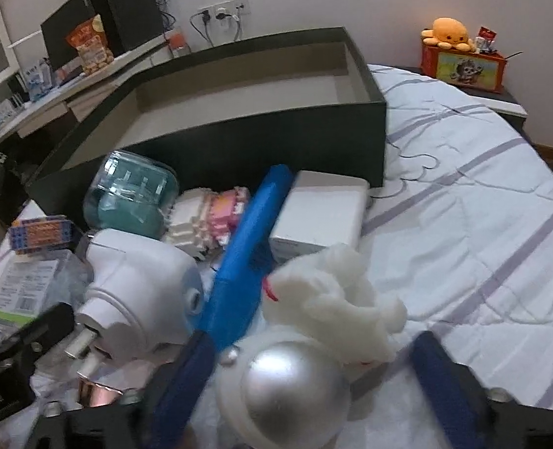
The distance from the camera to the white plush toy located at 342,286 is 89 millimeters.
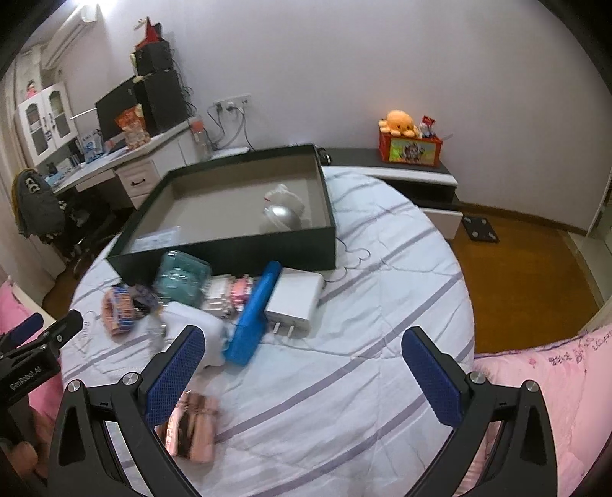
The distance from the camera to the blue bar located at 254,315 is 194 millimeters.
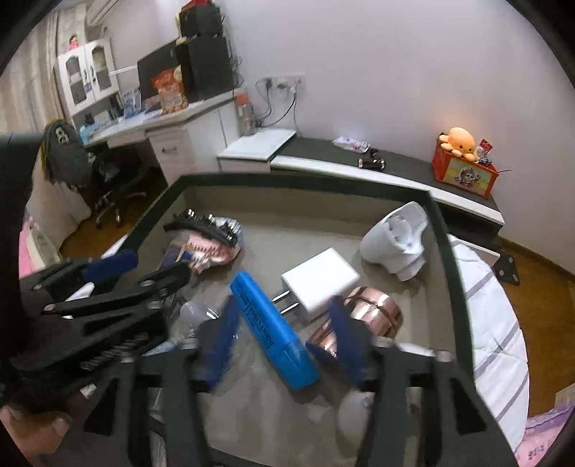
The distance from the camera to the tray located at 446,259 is 138 millimeters.
